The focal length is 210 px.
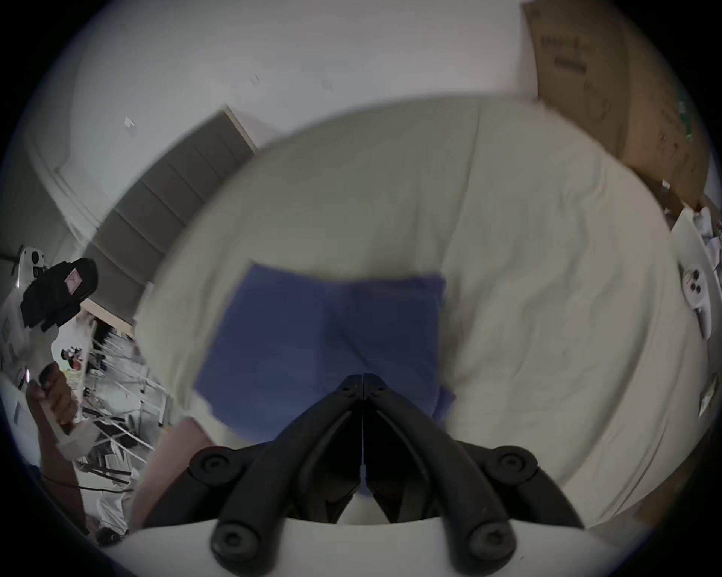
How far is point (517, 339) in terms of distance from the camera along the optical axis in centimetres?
13.7

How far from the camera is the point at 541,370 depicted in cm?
11.8

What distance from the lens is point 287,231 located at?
1.050 ft

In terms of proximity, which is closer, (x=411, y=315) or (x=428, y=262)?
(x=411, y=315)

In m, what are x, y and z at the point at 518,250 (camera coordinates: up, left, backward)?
(0.038, -0.155, -0.171)

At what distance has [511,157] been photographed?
0.239 m

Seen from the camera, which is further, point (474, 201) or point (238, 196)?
point (238, 196)

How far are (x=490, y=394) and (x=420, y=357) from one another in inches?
2.50

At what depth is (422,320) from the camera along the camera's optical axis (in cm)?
16.9

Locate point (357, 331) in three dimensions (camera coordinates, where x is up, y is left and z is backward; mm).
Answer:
(-38, 3, -184)

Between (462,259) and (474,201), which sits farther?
(474,201)

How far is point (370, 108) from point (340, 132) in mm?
245

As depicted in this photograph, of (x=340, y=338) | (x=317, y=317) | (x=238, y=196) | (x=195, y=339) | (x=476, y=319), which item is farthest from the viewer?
(x=238, y=196)

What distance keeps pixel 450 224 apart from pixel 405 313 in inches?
4.57

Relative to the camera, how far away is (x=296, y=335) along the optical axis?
0.680 feet

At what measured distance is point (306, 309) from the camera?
0.717 feet

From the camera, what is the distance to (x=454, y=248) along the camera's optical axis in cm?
19.9

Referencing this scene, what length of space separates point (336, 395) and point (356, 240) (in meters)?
0.195

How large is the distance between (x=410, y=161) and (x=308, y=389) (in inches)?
13.92

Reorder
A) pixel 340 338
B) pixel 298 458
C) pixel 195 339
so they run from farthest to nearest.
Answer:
pixel 195 339 → pixel 340 338 → pixel 298 458

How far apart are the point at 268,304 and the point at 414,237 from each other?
18.8 cm

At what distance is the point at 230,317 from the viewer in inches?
10.18

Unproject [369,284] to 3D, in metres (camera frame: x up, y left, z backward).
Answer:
(0.004, -0.009, -0.207)
